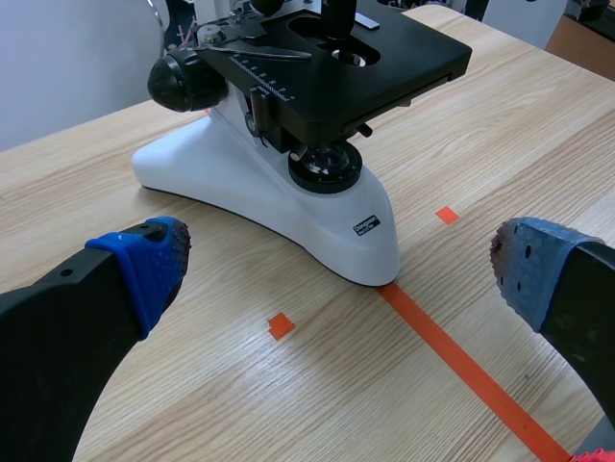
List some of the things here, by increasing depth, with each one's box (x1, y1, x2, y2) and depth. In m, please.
1. white and black microscope: [133, 0, 472, 286]; 0.223 m
2. orange tape strip: [378, 283, 571, 462]; 0.272 m
3. orange tape strip: [269, 313, 295, 341]; 0.326 m
4. orange tape square: [436, 206, 459, 225]; 0.407 m

